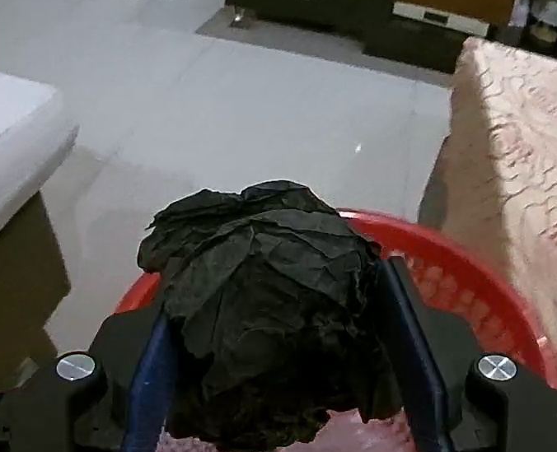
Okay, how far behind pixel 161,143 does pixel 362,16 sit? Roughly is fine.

Just about 304 millimeters.

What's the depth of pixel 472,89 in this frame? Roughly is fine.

I'd estimate 578 millimeters.

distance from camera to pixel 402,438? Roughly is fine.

It's about 305 millimeters away.

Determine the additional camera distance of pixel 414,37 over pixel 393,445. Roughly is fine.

1097 millimeters more distance.

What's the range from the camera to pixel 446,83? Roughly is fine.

Looks like 1388 millimeters.

